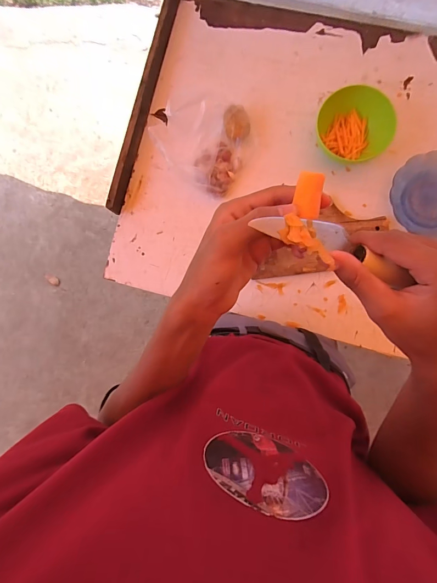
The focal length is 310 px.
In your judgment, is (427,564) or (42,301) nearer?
(427,564)

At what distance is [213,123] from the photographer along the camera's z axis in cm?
69.2

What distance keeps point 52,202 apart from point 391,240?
164.0cm

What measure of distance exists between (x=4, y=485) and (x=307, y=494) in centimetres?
20.9

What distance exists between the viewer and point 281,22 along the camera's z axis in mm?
721

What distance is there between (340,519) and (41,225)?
1681mm

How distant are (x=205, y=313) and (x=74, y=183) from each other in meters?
1.51

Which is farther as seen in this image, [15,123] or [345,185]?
[15,123]

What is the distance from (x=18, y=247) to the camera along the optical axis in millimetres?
1521

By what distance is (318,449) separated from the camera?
287mm

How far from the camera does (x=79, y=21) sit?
5.026 feet

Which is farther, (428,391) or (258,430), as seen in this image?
(258,430)

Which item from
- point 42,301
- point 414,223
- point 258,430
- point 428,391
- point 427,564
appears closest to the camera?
point 427,564

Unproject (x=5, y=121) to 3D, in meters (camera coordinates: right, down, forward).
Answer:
(-1.056, -0.841, 1.559)

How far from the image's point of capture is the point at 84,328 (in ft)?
4.87

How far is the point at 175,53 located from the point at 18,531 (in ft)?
2.91

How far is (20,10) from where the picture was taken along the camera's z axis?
158.6 cm

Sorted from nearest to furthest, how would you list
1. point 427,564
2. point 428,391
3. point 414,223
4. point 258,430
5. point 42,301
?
point 427,564
point 428,391
point 258,430
point 414,223
point 42,301

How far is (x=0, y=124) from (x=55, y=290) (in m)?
0.88

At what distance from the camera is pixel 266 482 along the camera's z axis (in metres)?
0.22

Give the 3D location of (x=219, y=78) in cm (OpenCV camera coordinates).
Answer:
(0.3, -48.4, 71.5)

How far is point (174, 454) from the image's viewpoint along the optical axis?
0.783 ft

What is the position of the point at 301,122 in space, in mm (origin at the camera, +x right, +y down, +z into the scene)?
(186, -382, 710)
